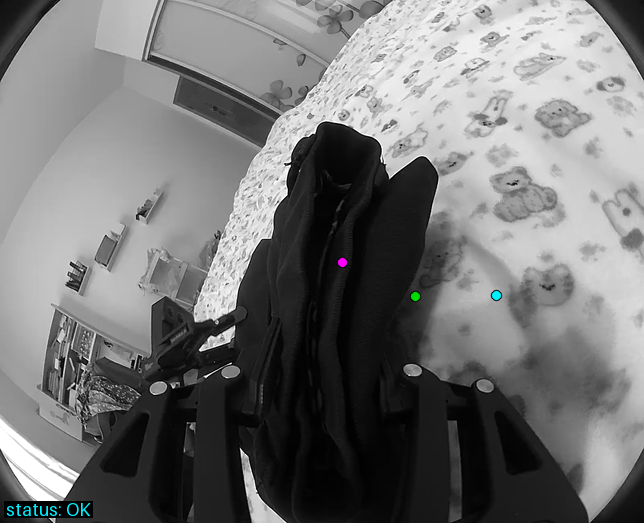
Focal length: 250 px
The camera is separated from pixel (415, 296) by 13 centimeters.
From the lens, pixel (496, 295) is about 9 centimeters away.
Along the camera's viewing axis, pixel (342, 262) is 10 centimeters out.
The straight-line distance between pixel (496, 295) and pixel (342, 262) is 7 centimeters.
